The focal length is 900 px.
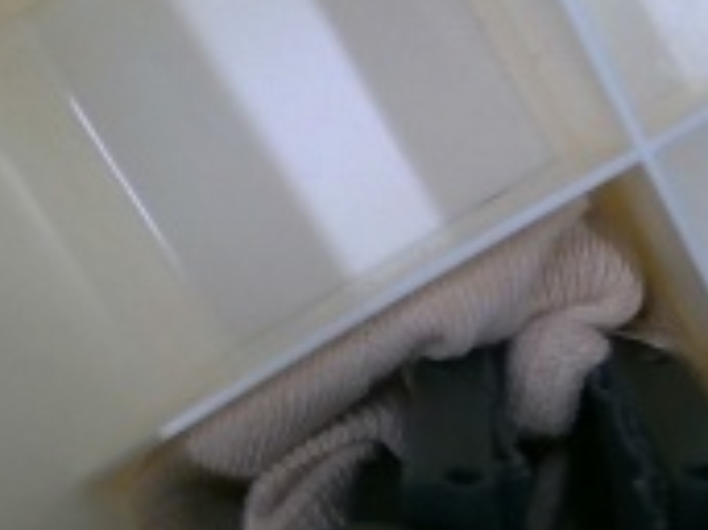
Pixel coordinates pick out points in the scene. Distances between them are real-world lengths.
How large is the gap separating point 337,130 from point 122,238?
1.41 inches

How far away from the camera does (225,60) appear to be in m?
0.135

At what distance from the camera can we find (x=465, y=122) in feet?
0.437

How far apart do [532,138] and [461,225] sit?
17 mm

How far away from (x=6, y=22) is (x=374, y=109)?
53 millimetres

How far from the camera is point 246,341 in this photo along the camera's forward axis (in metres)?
0.140

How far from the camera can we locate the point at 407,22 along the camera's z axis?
132mm

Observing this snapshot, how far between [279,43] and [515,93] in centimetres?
3.5

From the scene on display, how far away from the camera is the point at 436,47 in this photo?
5.21 inches

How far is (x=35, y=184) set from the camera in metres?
0.133

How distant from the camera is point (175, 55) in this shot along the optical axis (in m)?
0.135

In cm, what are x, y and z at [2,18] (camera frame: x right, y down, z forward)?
(-4.8, -3.4, 13.6)

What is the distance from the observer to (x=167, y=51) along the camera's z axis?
0.135 m

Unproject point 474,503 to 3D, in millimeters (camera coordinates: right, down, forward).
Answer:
(10, 19, 71)

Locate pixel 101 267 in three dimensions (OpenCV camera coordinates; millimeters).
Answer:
(-37, 1, 141)

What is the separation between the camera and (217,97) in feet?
0.445

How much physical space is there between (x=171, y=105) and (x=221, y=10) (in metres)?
0.015
